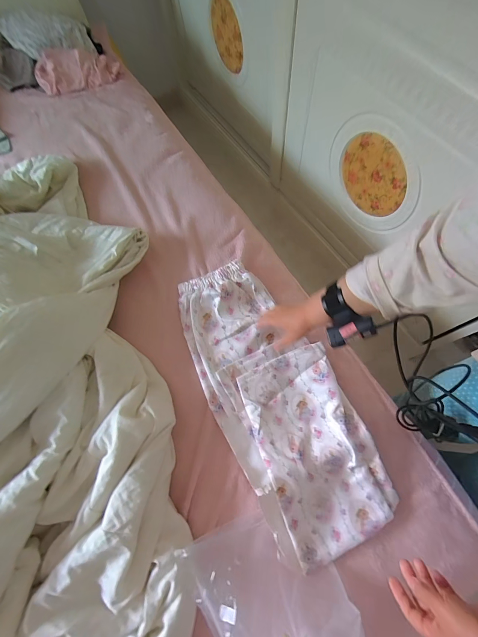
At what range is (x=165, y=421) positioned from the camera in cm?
52.6

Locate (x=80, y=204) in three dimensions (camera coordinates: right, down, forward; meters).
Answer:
(-0.425, -0.304, 0.748)

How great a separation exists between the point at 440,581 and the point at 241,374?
420 mm

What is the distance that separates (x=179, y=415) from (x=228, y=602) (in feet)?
0.98

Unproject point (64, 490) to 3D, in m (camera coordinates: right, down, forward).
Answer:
(-0.305, 0.300, 0.488)

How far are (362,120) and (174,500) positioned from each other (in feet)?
3.27

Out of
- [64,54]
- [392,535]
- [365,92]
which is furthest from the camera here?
[64,54]

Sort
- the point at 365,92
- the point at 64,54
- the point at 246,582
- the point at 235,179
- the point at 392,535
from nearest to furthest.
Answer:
the point at 246,582
the point at 392,535
the point at 365,92
the point at 64,54
the point at 235,179

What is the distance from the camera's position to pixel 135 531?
17.68 inches

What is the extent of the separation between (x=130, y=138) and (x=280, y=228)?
675 millimetres

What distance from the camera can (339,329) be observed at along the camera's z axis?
1.409 ft

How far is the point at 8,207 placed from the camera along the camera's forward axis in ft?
2.35

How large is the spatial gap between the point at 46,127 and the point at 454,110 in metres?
1.10

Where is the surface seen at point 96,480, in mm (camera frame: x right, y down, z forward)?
(-240, 273, 472)

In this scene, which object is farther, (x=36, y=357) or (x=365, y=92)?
(x=365, y=92)

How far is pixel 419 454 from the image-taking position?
556mm

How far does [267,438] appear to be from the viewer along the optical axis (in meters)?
0.53

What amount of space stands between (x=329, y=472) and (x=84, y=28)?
5.317 ft

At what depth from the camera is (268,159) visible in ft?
4.27

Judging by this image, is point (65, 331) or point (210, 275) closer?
point (65, 331)

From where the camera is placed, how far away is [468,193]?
0.59m

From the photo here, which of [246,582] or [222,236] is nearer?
[246,582]

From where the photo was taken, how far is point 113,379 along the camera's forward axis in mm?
542
